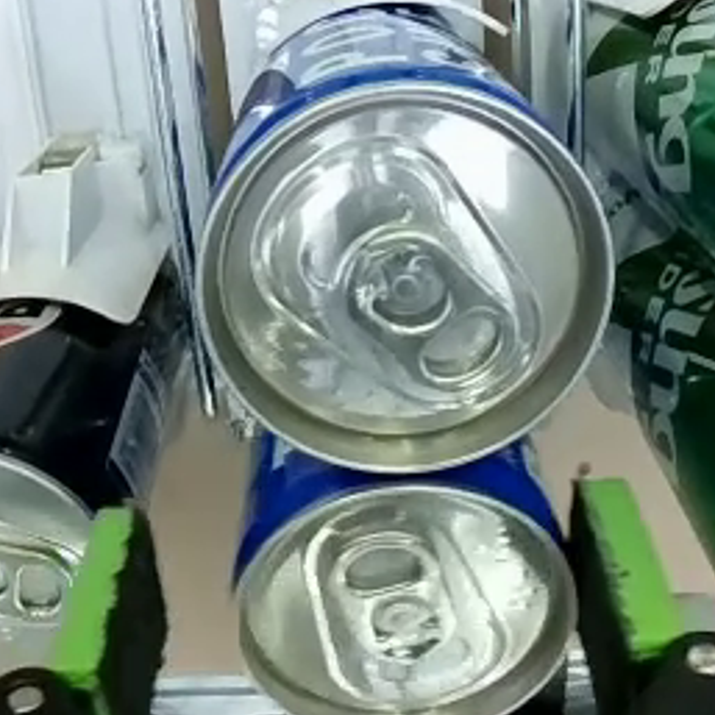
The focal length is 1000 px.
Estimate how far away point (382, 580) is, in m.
0.141
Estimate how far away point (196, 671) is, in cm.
33.7
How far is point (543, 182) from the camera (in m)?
0.120
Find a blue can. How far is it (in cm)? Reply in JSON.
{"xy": [402, 624], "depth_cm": 14.4}
